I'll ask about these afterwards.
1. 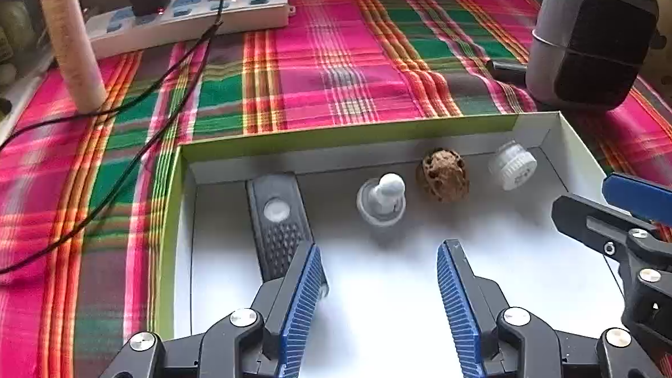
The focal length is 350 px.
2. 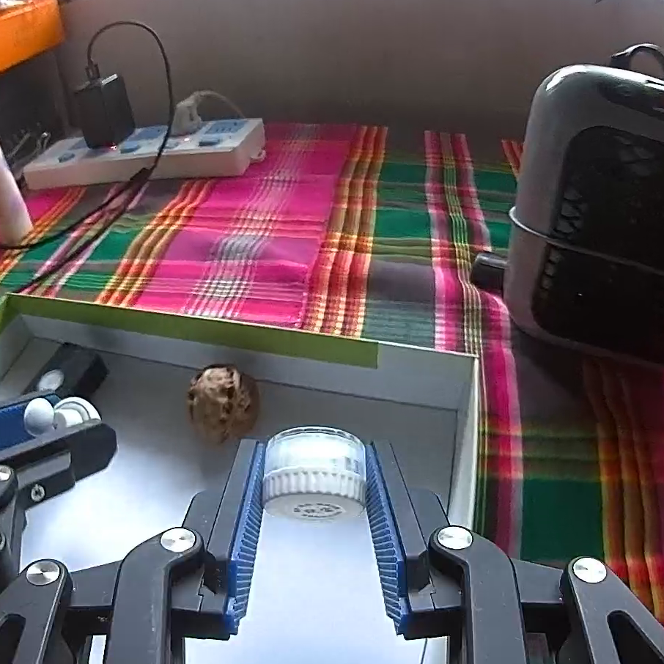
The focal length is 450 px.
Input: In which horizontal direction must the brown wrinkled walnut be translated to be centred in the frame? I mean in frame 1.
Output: Left
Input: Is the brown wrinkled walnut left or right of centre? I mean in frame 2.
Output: Left
